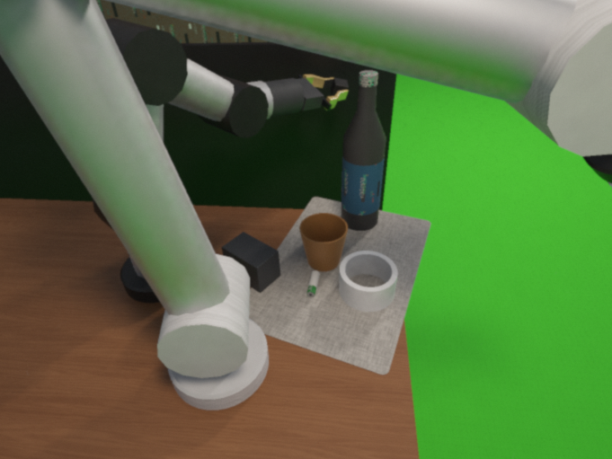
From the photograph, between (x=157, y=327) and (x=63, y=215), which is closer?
(x=157, y=327)

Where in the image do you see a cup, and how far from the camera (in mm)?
(323, 233), 772 mm

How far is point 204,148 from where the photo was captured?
1175 millimetres

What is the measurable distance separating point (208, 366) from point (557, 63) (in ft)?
1.520

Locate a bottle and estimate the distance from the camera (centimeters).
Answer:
(363, 159), 73.1 centimeters

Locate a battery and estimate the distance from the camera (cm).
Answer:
[313,284], 70.7 cm

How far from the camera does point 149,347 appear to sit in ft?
2.086

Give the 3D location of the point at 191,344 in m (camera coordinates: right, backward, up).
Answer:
(-0.132, -0.482, -0.133)

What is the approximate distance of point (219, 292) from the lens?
0.487 meters

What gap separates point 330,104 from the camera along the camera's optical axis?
84.6 centimetres

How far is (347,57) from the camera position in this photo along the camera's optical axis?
309 millimetres

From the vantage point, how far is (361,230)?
0.833 meters

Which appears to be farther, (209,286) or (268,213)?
(268,213)

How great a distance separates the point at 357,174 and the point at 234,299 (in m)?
0.355

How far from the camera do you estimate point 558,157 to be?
7.750 ft

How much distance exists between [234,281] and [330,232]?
11.02 inches

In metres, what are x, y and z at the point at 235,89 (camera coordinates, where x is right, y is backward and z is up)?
(-0.124, -0.716, 0.244)

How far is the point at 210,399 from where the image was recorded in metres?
0.537

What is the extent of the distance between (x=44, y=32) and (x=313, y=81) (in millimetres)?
681
